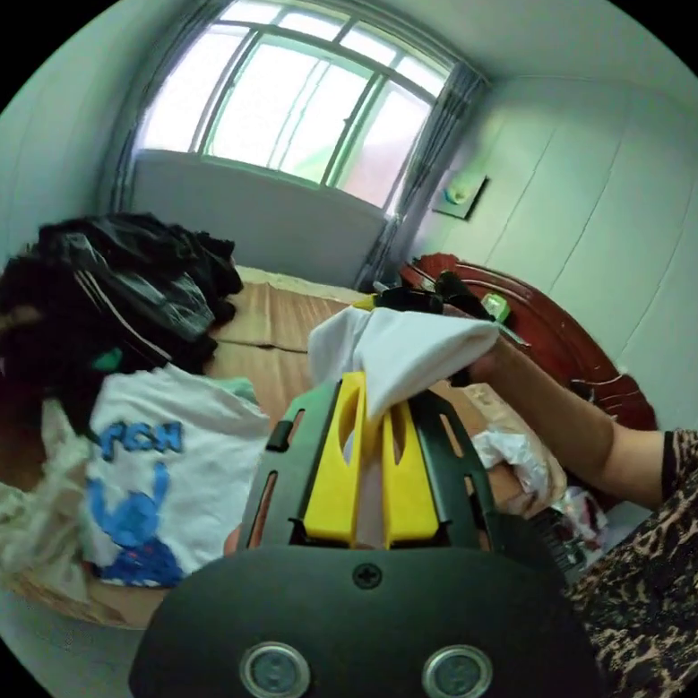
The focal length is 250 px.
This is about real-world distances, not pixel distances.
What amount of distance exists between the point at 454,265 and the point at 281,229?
161.7 cm

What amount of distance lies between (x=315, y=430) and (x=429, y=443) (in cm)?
4.0

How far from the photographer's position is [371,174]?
2.35 metres

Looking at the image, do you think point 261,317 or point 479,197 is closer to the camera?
point 261,317

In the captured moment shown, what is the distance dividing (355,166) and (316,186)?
0.51 metres

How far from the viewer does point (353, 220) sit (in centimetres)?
244.8

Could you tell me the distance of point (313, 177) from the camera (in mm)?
2241

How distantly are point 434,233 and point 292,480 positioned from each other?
8.973 ft

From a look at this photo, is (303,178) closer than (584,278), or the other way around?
(584,278)

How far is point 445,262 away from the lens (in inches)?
82.13

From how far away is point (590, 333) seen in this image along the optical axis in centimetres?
101.8

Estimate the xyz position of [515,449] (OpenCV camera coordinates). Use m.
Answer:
(0.637, 0.370, 0.780)

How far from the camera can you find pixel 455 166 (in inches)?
82.82

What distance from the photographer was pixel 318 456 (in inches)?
3.03

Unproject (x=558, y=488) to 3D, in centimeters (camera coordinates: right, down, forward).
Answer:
(88.1, 56.4, 71.7)

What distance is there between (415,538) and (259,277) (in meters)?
1.67

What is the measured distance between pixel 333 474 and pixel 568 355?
1.56 m

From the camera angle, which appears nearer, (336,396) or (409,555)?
(409,555)

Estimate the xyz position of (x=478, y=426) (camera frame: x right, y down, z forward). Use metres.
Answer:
(0.577, 0.335, 0.998)

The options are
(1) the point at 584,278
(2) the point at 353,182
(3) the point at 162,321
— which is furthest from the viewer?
(2) the point at 353,182

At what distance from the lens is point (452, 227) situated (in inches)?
83.90

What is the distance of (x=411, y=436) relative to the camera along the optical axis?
3.26 inches

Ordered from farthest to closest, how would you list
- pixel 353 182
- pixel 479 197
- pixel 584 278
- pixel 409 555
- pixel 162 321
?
pixel 353 182 → pixel 479 197 → pixel 584 278 → pixel 162 321 → pixel 409 555
